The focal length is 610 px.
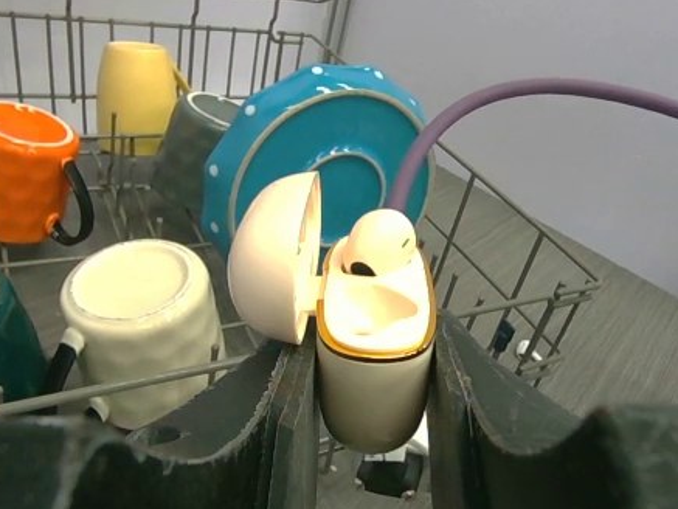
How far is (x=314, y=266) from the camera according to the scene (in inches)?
5.18

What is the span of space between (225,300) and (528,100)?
53.1 centimetres

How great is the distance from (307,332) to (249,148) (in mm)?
306

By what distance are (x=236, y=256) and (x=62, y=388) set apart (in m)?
0.283

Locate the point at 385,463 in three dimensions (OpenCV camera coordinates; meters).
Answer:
(0.018, 0.079, 0.230)

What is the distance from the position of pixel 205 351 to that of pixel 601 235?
63.4cm

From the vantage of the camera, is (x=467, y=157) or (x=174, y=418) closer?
(x=174, y=418)

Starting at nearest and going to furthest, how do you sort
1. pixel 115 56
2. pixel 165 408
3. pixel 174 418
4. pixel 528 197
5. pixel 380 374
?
pixel 174 418 → pixel 380 374 → pixel 165 408 → pixel 115 56 → pixel 528 197

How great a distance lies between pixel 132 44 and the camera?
2.040 feet

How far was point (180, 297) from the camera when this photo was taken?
1.155 feet

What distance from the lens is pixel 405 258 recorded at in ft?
0.426

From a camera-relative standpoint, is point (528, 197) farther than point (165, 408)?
Yes

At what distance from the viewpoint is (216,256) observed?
0.575 metres

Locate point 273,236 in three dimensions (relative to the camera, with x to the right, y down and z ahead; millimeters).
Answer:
(-11, -3, 105)

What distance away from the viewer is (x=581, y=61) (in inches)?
30.31

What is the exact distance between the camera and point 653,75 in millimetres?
717

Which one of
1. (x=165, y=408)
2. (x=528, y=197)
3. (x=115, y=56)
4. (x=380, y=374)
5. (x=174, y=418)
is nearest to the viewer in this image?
(x=174, y=418)

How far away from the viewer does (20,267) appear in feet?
1.664

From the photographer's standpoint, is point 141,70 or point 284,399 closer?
point 284,399

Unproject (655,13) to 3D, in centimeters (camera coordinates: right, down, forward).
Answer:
(38.1, -29.1, 69.6)

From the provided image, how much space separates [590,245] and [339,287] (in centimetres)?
79.5

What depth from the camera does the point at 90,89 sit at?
27.33 inches
